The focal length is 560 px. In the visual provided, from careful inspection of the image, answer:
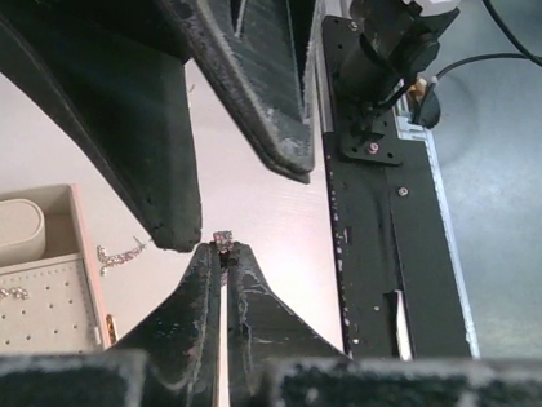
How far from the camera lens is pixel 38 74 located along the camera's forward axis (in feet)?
0.506

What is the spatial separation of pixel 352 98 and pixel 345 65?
36mm

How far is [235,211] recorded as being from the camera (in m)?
0.504

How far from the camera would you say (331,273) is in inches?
19.94

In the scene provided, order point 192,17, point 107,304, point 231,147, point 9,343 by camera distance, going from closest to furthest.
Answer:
point 192,17 < point 9,343 < point 107,304 < point 231,147

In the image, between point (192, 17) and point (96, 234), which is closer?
point (192, 17)

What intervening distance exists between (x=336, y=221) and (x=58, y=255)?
0.862 ft

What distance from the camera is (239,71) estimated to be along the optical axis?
0.125 meters

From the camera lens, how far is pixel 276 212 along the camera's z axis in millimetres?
518

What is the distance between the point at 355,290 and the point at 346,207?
0.272 ft

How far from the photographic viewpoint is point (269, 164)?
0.127 m

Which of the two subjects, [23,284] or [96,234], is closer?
[23,284]

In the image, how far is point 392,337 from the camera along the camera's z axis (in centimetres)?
49.3

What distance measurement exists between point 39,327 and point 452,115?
1.670 ft

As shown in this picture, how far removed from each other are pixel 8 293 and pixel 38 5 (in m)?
0.226

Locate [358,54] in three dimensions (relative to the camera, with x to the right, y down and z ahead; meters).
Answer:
(0.087, -0.149, 0.561)

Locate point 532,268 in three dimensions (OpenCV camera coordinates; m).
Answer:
(0.264, 0.065, 0.582)

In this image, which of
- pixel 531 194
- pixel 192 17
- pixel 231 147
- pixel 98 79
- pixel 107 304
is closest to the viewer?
pixel 192 17

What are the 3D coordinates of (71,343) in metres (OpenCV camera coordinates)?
(-0.123, 0.086, 0.334)

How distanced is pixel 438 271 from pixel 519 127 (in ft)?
0.834

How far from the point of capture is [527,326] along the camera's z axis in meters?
0.546

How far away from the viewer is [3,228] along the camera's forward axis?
1.123 feet

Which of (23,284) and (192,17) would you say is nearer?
(192,17)
